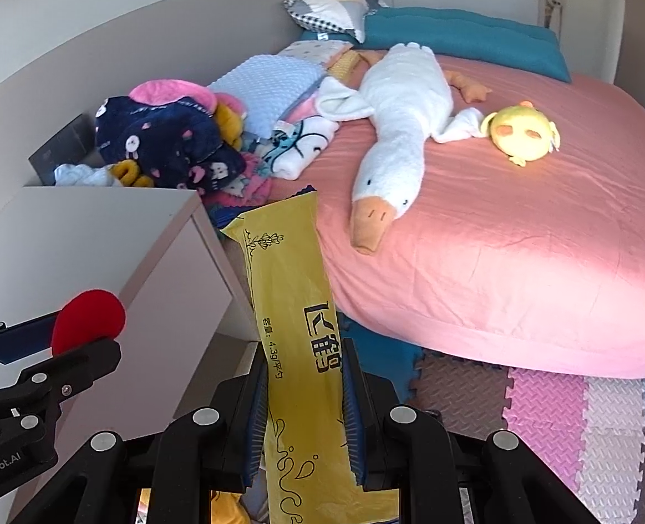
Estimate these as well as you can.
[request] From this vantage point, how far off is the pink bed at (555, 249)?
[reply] roughly 58.9 cm
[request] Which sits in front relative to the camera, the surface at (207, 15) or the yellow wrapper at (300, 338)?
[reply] the yellow wrapper at (300, 338)
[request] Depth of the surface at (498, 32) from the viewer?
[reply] roughly 120.4 cm
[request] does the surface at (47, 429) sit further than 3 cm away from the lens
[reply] yes
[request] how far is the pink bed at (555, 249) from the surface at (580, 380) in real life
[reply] roughly 53.6 cm
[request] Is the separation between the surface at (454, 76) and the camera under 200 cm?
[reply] yes
